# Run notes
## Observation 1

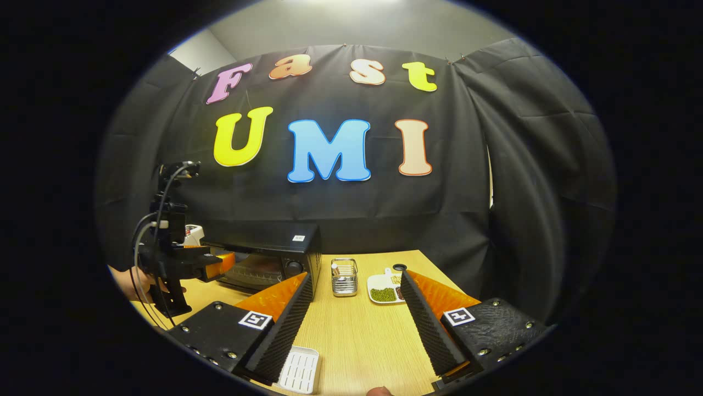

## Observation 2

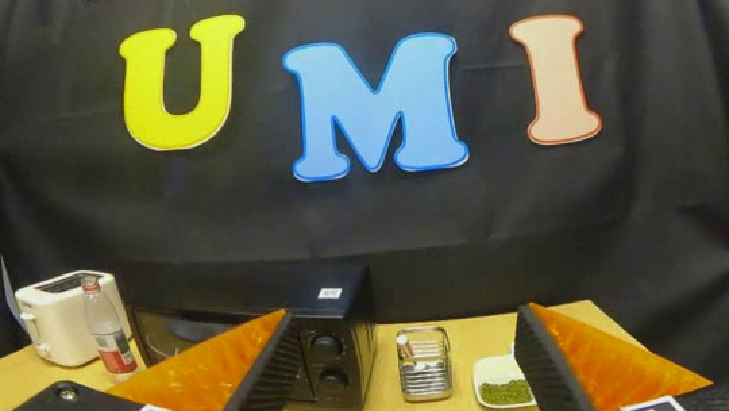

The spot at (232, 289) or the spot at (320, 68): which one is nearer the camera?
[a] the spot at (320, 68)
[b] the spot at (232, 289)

b

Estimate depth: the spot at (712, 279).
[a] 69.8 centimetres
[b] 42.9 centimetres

a

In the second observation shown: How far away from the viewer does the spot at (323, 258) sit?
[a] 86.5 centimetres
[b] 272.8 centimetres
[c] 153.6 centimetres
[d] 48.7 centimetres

a

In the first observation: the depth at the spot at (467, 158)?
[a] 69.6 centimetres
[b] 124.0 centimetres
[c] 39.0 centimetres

a

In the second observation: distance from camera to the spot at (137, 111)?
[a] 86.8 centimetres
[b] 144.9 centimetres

a

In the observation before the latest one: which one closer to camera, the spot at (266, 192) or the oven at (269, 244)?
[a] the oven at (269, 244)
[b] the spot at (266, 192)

a

